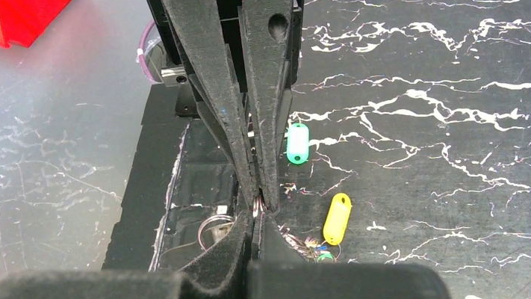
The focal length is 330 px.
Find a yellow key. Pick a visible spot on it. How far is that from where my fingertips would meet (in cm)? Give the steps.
Where the fingertips would meet: at (255, 216), depth ≈ 14.9 cm
Yellow key: at (336, 221), depth ≈ 28.8 cm
Ahead = object depth − fingertip depth = 28.8 − 14.9 = 13.9 cm
Right of the fingertips ≈ 6.5 cm
Down from the fingertips ≈ 2.1 cm
Total distance = √(ahead² + right² + down²) = √(13.9² + 6.5² + 2.1²) = 15.5 cm
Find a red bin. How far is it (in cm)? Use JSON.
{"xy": [0, 21], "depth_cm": 45.0}
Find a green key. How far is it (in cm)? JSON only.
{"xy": [299, 130], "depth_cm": 34.5}
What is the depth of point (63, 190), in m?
0.365
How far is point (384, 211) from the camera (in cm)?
29.7
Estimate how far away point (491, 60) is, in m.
0.355
